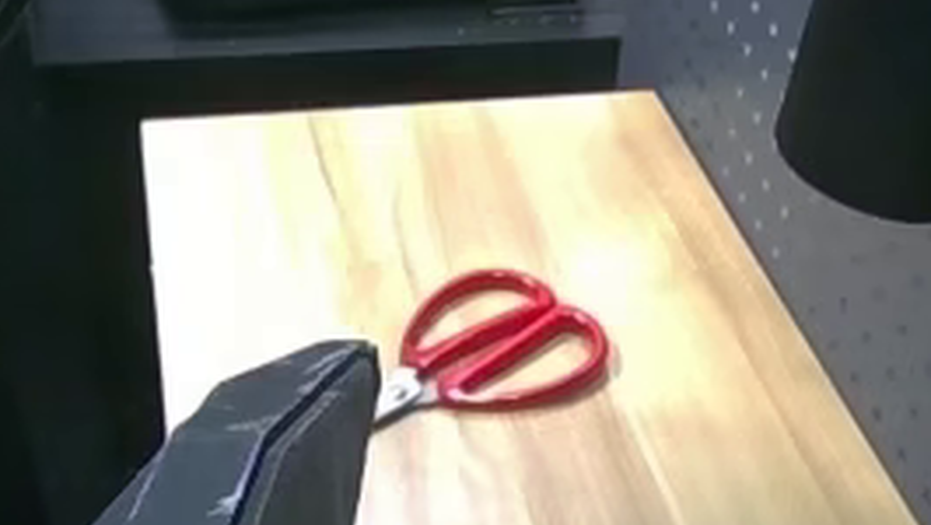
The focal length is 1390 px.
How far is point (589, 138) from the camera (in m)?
0.79
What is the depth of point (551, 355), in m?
0.64
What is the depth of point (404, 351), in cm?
62.5
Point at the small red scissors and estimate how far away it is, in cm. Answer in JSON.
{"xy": [453, 369], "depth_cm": 62.2}
